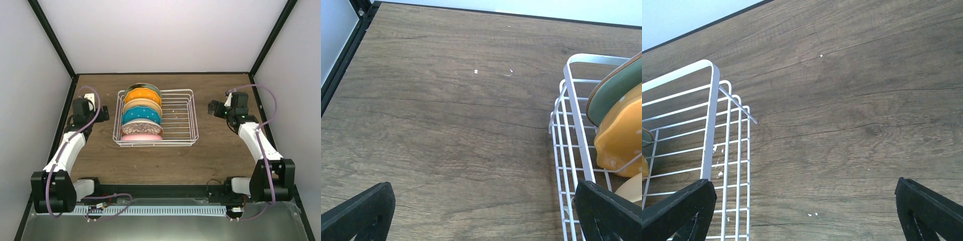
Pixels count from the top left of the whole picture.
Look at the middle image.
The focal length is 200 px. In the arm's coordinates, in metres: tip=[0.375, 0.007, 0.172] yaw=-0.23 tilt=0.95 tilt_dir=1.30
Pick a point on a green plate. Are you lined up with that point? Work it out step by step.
Green plate: pixel (615, 88)
Going straight down, the gripper lands at: (476, 217)
Gap right in the picture: about 0.135 m
Gap up in the picture: about 0.110 m
Picture right, in the arm's axes = (cos(yaw), sin(yaw)) = (cos(-0.23), sin(-0.23)) = (0.974, -0.228)
Picture up, in the arm's axes = (-sin(yaw), cos(yaw)) = (0.228, 0.974)
Move = gap right * picture right + gap up * picture up = 0.135 * (0.974, -0.228) + 0.110 * (0.228, 0.974) = (0.157, 0.076) m
Goal = tip + move = (0.375, 0.007) + (0.157, 0.076) = (0.532, 0.083) m
Distance to move = sqrt(0.157^2 + 0.076^2) = 0.174 m
Lined up (within 0.02 m)? 0.174 >= 0.02, so no
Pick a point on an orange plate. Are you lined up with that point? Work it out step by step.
Orange plate: pixel (622, 135)
Going straight down, the gripper lands at: (476, 217)
Gap right in the picture: about 0.152 m
Gap up in the picture: about 0.073 m
Picture right, in the arm's axes = (cos(yaw), sin(yaw)) = (cos(-0.23), sin(-0.23)) = (0.974, -0.228)
Picture up, in the arm's axes = (-sin(yaw), cos(yaw)) = (0.228, 0.974)
Move = gap right * picture right + gap up * picture up = 0.152 * (0.974, -0.228) + 0.073 * (0.228, 0.974) = (0.165, 0.036) m
Goal = tip + move = (0.375, 0.007) + (0.165, 0.036) = (0.540, 0.043) m
Distance to move = sqrt(0.165^2 + 0.036^2) = 0.169 m
Lined up (within 0.02 m)? 0.169 >= 0.02, so no
